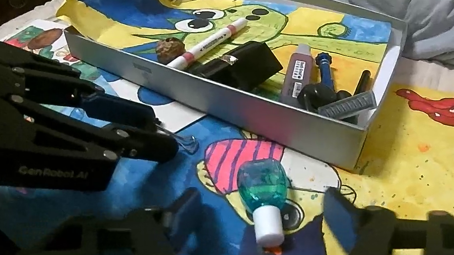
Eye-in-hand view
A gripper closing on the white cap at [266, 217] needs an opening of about 14 millimeters.
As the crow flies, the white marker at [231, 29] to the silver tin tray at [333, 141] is 207 millimeters.
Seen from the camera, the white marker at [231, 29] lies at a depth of 326 millimeters.
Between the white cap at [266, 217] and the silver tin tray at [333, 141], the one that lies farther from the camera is the silver tin tray.
